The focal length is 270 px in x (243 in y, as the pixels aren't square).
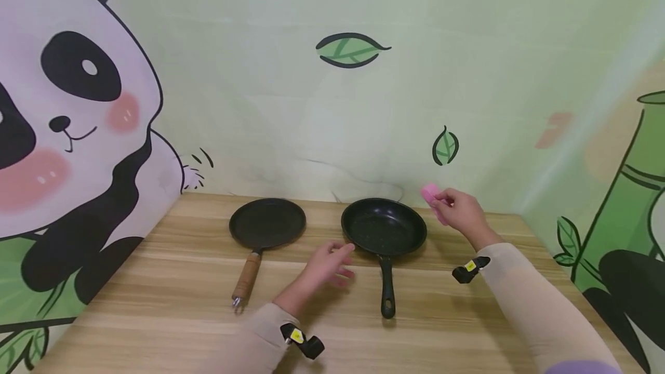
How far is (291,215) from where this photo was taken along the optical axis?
728mm

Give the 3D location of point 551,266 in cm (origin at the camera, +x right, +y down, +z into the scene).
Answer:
(52.5, 21.5, 65.7)

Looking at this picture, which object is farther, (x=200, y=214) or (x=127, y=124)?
(x=200, y=214)

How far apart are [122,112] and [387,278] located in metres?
0.624

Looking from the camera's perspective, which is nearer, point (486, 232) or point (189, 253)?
point (486, 232)

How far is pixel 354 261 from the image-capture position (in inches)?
24.15

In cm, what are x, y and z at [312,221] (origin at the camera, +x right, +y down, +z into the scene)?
(-6.4, 10.3, 71.2)

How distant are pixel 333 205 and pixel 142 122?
19.97 inches

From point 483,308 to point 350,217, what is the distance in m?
0.370

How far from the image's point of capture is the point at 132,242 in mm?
618

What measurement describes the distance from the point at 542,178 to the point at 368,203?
1.493ft

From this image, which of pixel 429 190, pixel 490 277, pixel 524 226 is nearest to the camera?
pixel 490 277

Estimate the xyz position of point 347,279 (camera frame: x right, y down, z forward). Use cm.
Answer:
(2.2, 21.3, 55.7)

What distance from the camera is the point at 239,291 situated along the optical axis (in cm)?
51.2

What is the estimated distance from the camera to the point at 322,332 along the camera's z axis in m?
0.489

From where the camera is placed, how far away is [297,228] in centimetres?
68.7

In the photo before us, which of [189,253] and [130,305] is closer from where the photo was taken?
[130,305]

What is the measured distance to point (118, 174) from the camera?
0.542 meters

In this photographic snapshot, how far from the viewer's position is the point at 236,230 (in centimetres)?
66.6

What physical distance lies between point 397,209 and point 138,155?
62.5cm

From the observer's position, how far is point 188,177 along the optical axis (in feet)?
2.506

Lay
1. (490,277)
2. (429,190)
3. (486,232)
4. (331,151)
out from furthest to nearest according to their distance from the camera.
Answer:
(331,151)
(429,190)
(486,232)
(490,277)

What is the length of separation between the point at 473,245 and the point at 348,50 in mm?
474
